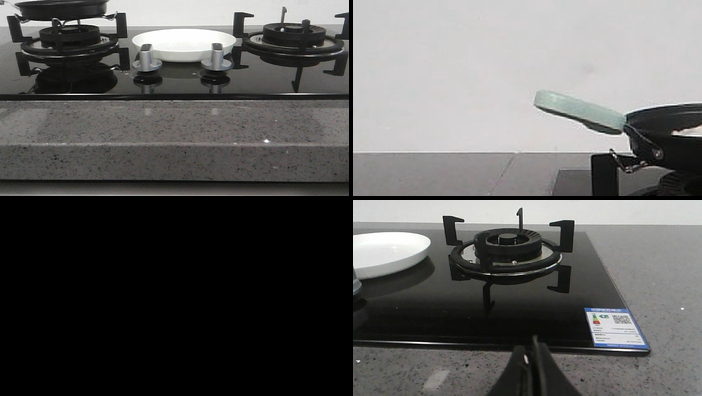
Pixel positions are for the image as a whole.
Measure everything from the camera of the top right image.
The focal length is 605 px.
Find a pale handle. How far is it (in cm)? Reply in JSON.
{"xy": [580, 111], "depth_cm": 38.0}
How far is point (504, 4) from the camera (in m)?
0.69
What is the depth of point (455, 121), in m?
0.73
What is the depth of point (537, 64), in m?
0.71
